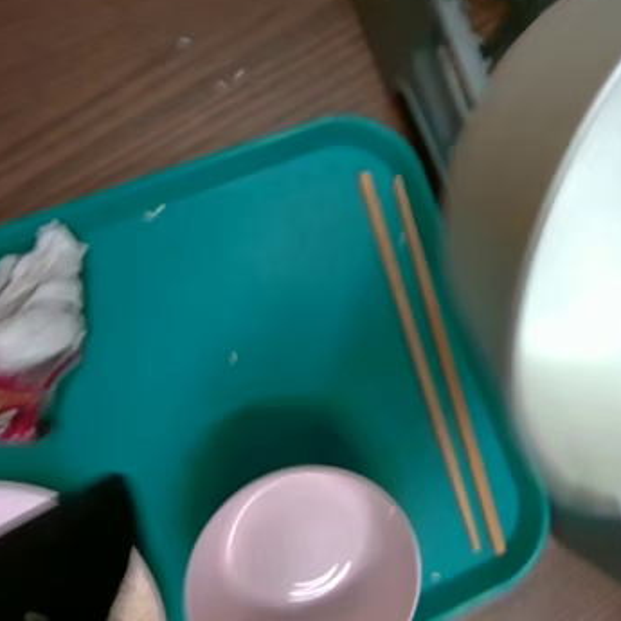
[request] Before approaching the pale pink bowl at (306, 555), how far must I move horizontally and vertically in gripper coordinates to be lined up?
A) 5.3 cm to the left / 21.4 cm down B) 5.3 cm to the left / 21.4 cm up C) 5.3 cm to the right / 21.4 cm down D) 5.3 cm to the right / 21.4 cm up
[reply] A)
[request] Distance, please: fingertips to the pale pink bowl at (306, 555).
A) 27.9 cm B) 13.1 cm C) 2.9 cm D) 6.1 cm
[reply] A)
